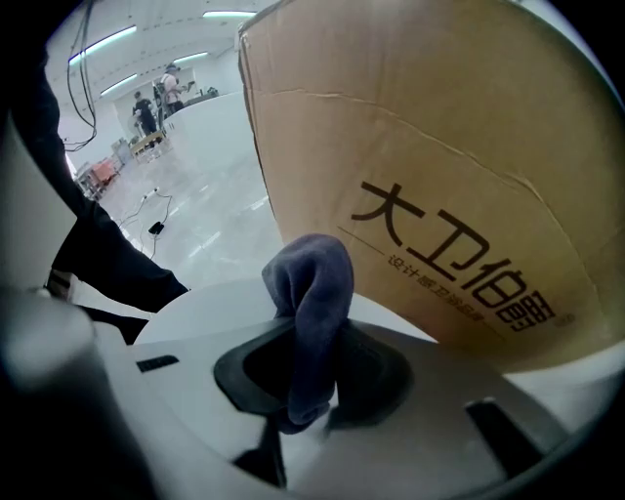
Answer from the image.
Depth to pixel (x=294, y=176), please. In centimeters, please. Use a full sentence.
The camera sees pixel (x=294, y=176) at a depth of 23.4 cm.
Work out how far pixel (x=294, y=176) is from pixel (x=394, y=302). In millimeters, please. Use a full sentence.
The real-world distance between pixel (x=294, y=176) and pixel (x=394, y=302) is approximately 306 mm.
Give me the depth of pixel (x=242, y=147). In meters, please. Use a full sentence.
Pixel (x=242, y=147) is at a depth of 1.146 m.
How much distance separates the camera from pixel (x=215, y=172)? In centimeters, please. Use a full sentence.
Measured from the camera, pixel (x=215, y=172) is 101.8 cm away.
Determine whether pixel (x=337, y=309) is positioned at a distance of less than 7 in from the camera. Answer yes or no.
Yes.
